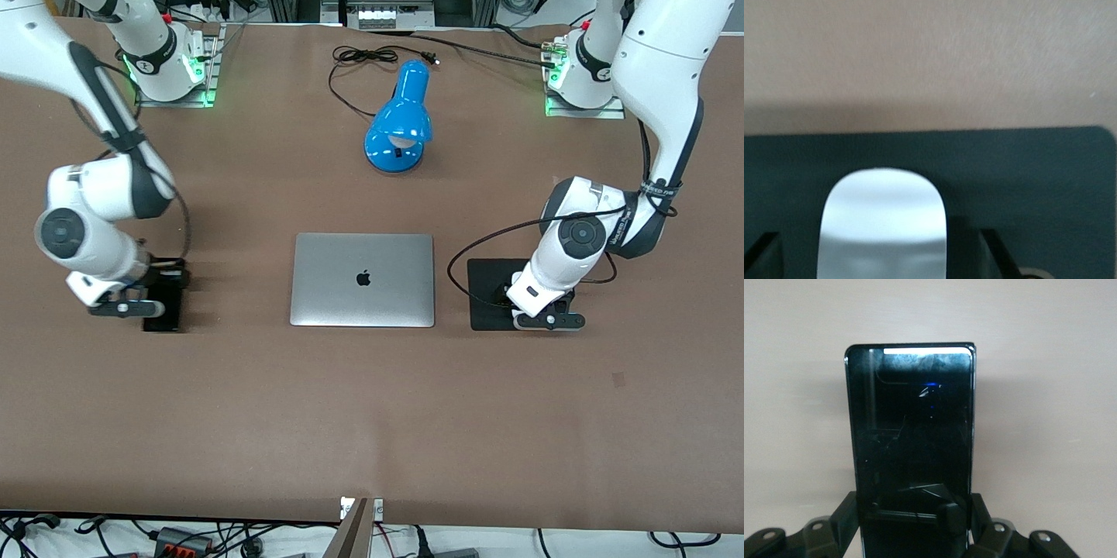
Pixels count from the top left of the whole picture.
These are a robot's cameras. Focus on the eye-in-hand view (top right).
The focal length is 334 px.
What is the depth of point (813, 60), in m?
0.160
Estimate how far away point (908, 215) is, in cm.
15.3
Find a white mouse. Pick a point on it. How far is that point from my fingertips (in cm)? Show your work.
Where the fingertips would meet: pixel (882, 236), depth ≈ 16.4 cm
White mouse: pixel (883, 232), depth ≈ 15.2 cm
Ahead = object depth − fingertip depth = 15.2 − 16.4 = -1.2 cm
Right of the fingertips ≈ 0.1 cm
Down from the fingertips ≈ -0.7 cm
Straight-line distance = √(ahead² + right² + down²) = √((-1.2)² + 0.1² + (-0.7)²) = 1.4 cm
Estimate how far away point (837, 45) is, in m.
0.159
